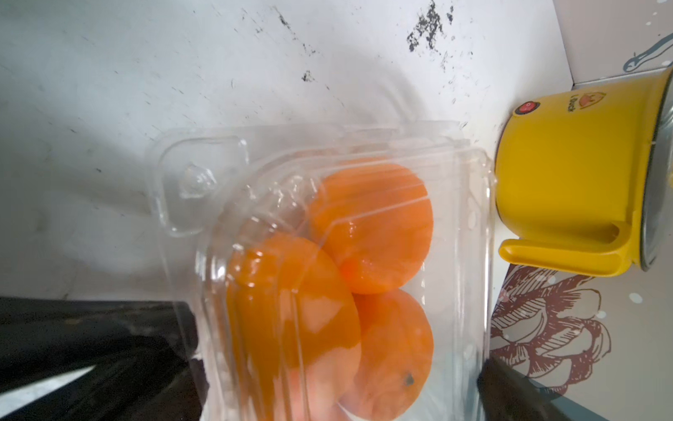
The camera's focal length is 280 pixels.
- what is distance between pixel <577, 126> and pixel <247, 75>
Measure in centimetres. Digits only.
= 28.1
- dist pixel <129, 413> to pixel <645, 344> in centimetres? Digits only.
= 44.7
- Which one is farther, camera-wise: pixel <247, 75> or pixel <645, 344>?
= pixel <645, 344>
- pixel <129, 413> vs pixel <596, 292>, which is further away
= pixel <596, 292>
- depth from camera for pixel <137, 218>
Measure in centimetres. Digits only.
= 12.8
- I want to know how far pixel <596, 292> is from pixel <554, 50>. Measure in centimetres. Digits only.
= 29.8
- Seen from the camera, which is farther off, pixel <577, 126> or pixel <554, 50>?
= pixel <554, 50>
